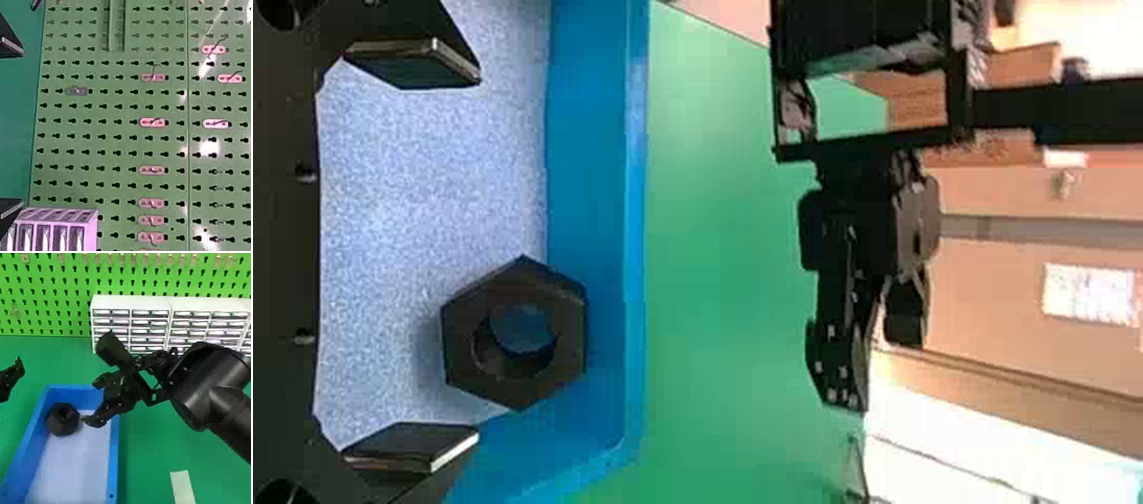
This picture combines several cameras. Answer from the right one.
Going straight from the bin wall seen at <589, 189> to the spot at pixel <514, 22> covers 0.131 m.
Going straight from the nut seen at <505, 282> to the spot at pixel <976, 226> covers 2.316 m.
Going straight from the spot at pixel <384, 213> to the spot at pixel <724, 383> covers 0.432 m.
Going straight from the spot at pixel <978, 378> to the spot at pixel <998, 166> covers 0.978 m.
